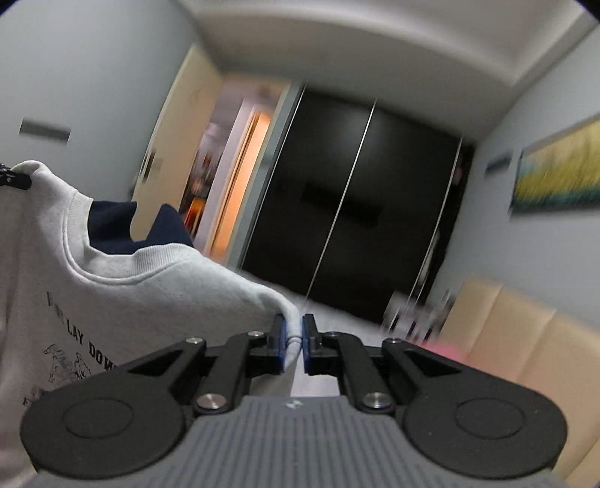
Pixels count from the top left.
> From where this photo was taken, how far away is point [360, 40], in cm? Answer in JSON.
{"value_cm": 158}
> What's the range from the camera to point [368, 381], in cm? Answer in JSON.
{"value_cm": 6}
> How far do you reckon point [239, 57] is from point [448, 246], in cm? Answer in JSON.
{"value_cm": 271}
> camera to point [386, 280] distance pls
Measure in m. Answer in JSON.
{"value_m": 2.41}
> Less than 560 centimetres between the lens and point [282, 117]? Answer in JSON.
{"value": true}
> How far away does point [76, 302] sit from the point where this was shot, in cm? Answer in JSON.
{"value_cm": 14}
